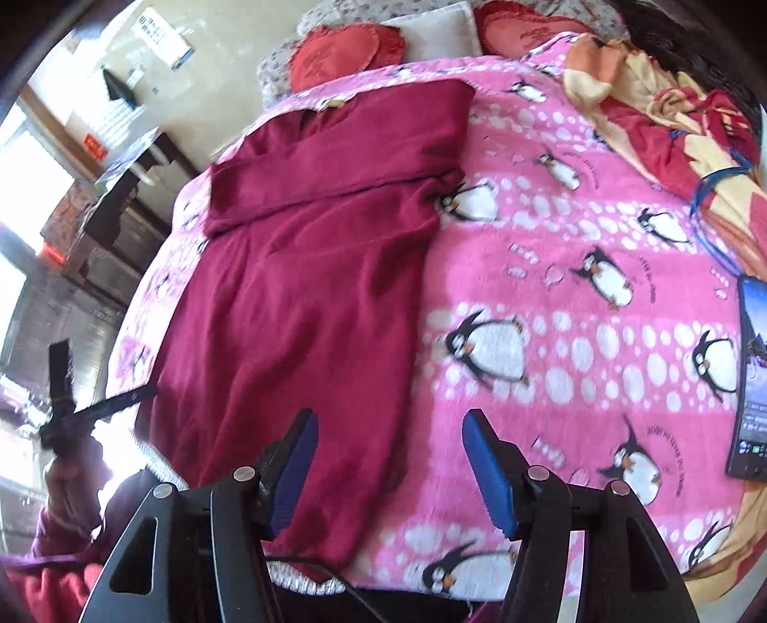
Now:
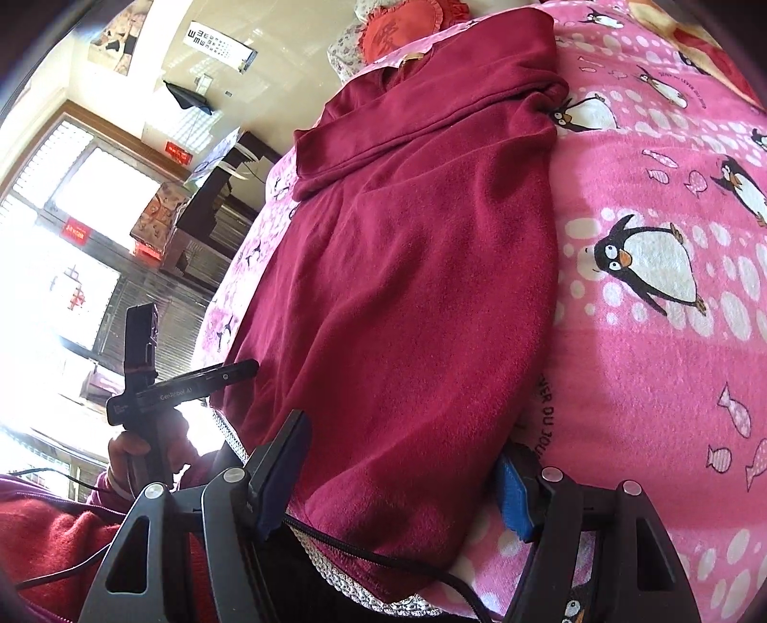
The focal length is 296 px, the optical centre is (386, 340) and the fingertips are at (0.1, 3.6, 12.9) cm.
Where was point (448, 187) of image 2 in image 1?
[340, 274]
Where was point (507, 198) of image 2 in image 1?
[385, 294]
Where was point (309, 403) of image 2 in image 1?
[235, 446]
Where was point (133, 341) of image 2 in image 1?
[55, 374]
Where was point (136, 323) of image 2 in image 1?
[57, 358]
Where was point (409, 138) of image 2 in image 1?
[314, 198]
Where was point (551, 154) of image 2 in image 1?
[429, 246]
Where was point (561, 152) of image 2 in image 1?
[439, 244]
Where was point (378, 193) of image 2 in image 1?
[282, 257]
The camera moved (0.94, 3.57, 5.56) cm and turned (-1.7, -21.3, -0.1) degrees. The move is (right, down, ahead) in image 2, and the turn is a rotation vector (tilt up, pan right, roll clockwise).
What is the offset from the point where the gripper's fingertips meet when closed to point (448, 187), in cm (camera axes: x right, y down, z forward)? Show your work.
In image 1: (340, 274)
Lens distortion: too large to triangulate
Depth ≈ 16.0 cm
Right of the camera ≈ 3.8 cm
Down from the camera ≈ -9.3 cm
From the fingertips = (right, down, depth) − fingertips = (3.8, -9.3, 16.0) − (0.1, 3.6, 12.9) = (3.7, -12.9, 3.1) cm
Between the fingers? no
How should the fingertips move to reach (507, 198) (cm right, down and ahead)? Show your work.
In image 1: (385, 294)
Lens distortion: too large to triangulate
Depth ≈ 13.1 cm
Right of the camera ≈ 6.3 cm
Down from the camera ≈ -7.3 cm
From the fingertips = (right, down, depth) − fingertips = (6.3, -7.3, 13.1) − (0.1, 3.6, 12.9) = (6.2, -10.9, 0.2) cm
Between the fingers? no
